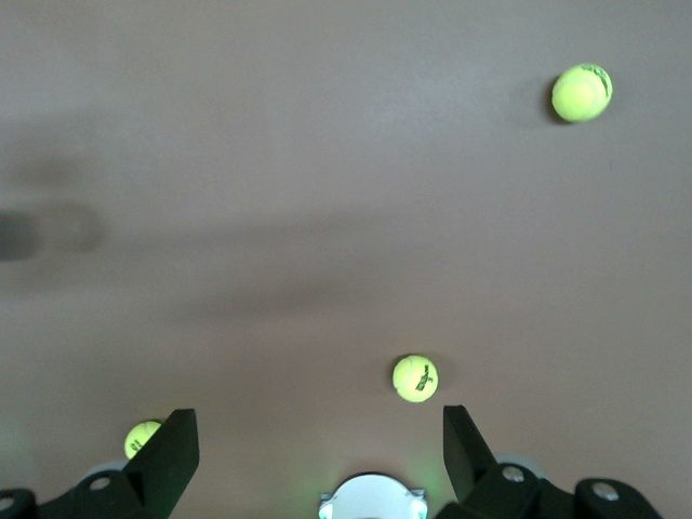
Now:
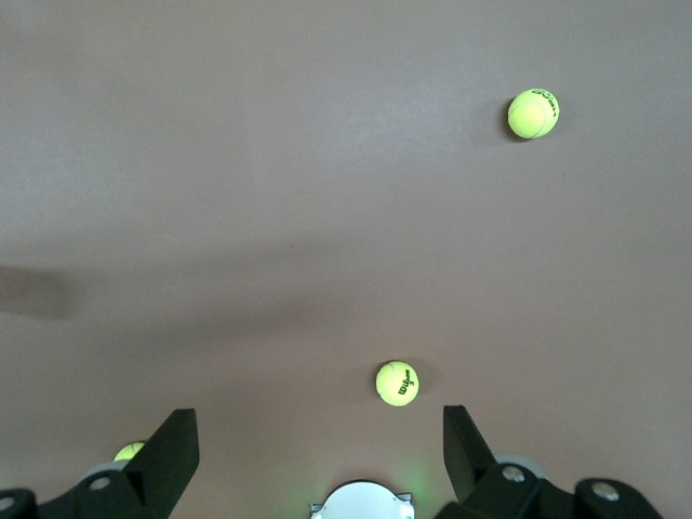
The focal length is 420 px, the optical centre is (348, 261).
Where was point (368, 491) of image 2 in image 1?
[379, 484]
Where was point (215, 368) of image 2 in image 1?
[228, 352]
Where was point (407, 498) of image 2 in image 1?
[420, 493]
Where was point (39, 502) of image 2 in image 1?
on the gripper
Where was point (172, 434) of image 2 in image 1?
on the gripper
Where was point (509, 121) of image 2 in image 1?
[554, 101]
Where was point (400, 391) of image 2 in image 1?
[418, 387]
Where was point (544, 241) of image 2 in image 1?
[583, 235]
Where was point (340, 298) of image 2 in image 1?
[358, 287]
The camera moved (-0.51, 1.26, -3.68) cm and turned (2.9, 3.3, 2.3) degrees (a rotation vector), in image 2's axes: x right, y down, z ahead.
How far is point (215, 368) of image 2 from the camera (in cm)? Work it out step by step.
In image 1: (228, 352)
Lens distortion: small
Corrected for the turn = (228, 352) rotated by (-2.9, -3.3, -2.3) degrees = (204, 382)
Shift in y = 382 - 368 = 14 px
Pixels from centre = 382 - 261 = 121 px
Depth = (focal length × move down - pixels from centre × move ahead) / shift = (420 × 1.26 - 121 × (-3.68)) / 14 = (529.2 - (-445.28)) / 14 = 974.48 / 14 = 69.6 cm
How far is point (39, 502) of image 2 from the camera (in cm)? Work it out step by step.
In image 1: it moves with the camera, so can't triangulate
Estimated depth ≈ 75.4 cm
